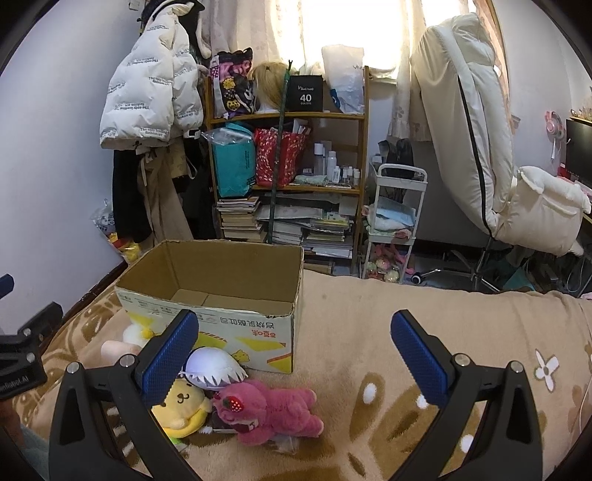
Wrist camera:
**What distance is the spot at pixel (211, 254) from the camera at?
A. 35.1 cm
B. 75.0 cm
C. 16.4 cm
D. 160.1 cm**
A

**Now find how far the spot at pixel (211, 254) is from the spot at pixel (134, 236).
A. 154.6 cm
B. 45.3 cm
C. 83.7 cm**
C

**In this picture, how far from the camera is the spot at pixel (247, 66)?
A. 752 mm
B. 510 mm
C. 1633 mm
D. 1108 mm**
A

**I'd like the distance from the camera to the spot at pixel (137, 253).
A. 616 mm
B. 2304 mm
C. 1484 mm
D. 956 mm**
D

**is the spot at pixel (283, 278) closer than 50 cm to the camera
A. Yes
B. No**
A

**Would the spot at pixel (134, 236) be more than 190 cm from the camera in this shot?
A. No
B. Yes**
A

